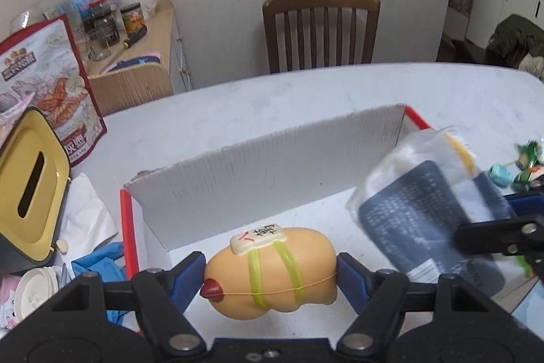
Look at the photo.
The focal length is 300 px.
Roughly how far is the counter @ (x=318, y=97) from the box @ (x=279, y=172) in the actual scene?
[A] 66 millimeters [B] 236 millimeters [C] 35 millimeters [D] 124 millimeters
[B]
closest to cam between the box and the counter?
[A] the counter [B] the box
[B]
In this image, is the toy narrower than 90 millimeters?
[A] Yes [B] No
[A]
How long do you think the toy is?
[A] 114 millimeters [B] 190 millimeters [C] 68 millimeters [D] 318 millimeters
[C]
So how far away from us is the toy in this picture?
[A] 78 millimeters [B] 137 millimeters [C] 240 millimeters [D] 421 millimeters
[B]
